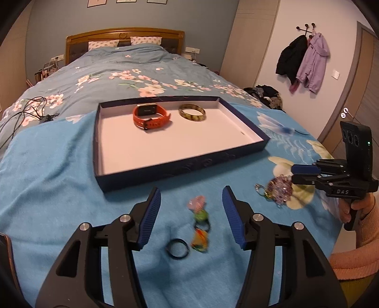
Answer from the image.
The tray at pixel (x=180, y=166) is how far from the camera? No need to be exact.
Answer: 7 in
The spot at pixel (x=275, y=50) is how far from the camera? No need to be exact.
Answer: 52 in
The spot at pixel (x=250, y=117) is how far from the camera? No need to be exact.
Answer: 15 in
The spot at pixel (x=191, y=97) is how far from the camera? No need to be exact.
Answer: 13 in
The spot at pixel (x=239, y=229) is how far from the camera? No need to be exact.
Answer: 3 in
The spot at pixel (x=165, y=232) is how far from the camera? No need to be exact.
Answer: 5 in
